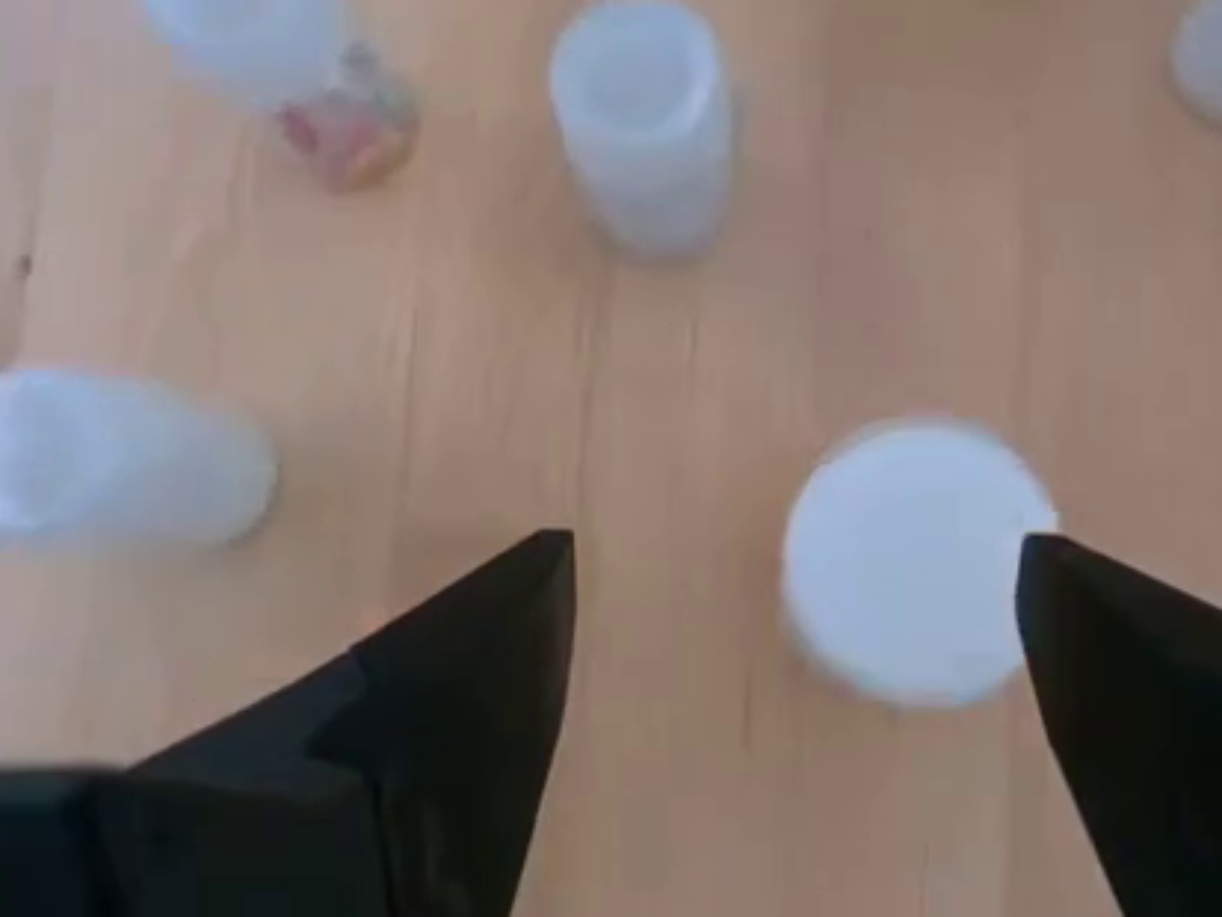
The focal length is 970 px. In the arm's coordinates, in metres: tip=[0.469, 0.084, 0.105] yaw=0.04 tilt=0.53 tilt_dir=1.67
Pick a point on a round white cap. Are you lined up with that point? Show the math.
Round white cap: at (921, 563)
Spot straight below the gripper: (789, 600)
Gap right in the image ≈ 0.020 m
Gap up in the image ≈ 0.005 m
Image right, in the arm's axes = (cos(yaw), sin(yaw)) = (cos(0.04), sin(0.04)) = (0.999, 0.040)
Image up, in the arm's axes = (-sin(yaw), cos(yaw)) = (-0.040, 0.999)
Move = gap right × image right + gap up × image up = 0.020 × (0.999, 0.040) + 0.005 × (-0.040, 0.999) = (0.020, 0.006) m
New position = tip + move = (0.469, 0.084) + (0.020, 0.006) = (0.489, 0.090) m
Length of the move = √(0.020² + 0.006²) = 0.021 m
Lined up (within 0.02 m)? 0.021 ≥ 0.02, so no
